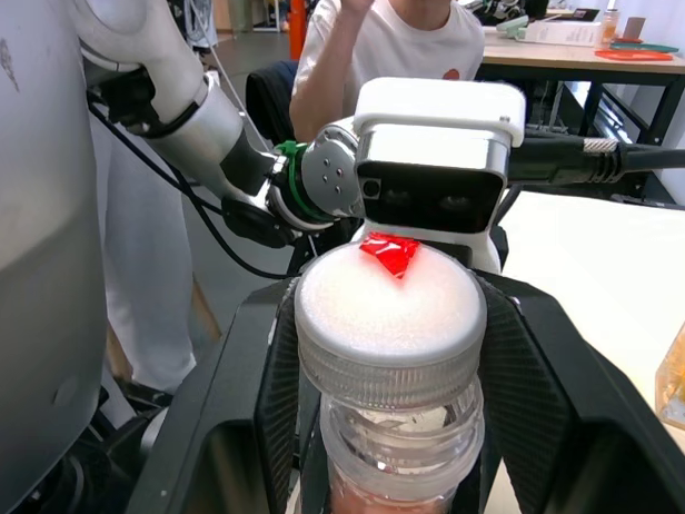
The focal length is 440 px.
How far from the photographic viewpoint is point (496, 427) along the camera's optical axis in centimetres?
8.1

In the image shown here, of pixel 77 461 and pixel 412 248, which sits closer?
pixel 412 248

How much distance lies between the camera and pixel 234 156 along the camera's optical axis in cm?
33.0

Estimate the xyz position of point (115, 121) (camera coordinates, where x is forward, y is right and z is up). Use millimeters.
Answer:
(293, -154, 92)

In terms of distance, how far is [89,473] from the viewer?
13.98 inches

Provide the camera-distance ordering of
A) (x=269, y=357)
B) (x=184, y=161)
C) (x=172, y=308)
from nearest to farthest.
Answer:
1. (x=269, y=357)
2. (x=184, y=161)
3. (x=172, y=308)

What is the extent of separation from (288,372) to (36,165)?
8.76 inches

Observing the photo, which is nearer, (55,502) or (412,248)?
(412,248)

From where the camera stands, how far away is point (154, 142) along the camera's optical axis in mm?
308

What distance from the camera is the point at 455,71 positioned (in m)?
0.939

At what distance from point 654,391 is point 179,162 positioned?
0.396m

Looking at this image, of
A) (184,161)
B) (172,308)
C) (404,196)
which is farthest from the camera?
(172,308)

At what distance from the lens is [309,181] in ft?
1.004

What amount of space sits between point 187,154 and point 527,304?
29.2cm

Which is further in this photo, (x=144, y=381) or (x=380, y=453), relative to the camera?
(x=144, y=381)

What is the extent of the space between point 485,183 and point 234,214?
10.54 inches

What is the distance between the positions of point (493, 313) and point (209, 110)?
10.97 inches

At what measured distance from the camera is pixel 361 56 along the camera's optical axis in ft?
2.966

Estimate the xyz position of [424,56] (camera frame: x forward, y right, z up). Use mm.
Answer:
(913, 171, 422)

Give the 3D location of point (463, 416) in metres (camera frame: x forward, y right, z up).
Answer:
(0.090, 0.025, -0.033)

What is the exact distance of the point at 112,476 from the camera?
372 mm

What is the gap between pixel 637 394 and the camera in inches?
2.37

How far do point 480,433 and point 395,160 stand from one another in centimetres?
6.8
